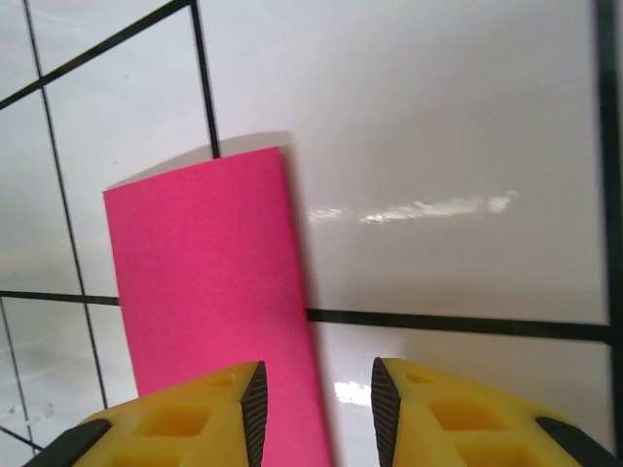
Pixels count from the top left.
[request] quick q: the surface at 598,209 under 6 centimeters from the cam?
[reply] no
[request] What's the depth of the surface at 578,373 in this frame (centimeters)? Roughly is fine. Tell me briefly.
[reply] Depth: 8 centimeters.
[request] the depth at the surface at 424,21 (centimeters)? Roughly is fine. Answer in a sentence.
[reply] I'd estimate 8 centimeters.
[request] Depth reading at the surface at 420,198 (centimeters)? Roughly is fine. Answer in a sentence.
[reply] I'd say 9 centimeters.
[request] How far does the camera sit from the surface at 460,310 (centimeters)? Roughly is fine. Answer in a sentence.
[reply] The surface at 460,310 sits about 9 centimeters away.
[request] What's the camera's distance to the surface at 67,413 (centimeters)? Roughly is fine. Tell me briefly.
[reply] Somewhere near 21 centimeters.
[request] distance from camera to the surface at 76,80 (centimeters)? Roughly is fine. Tell me briefly.
[reply] Roughly 16 centimeters from the viewpoint.
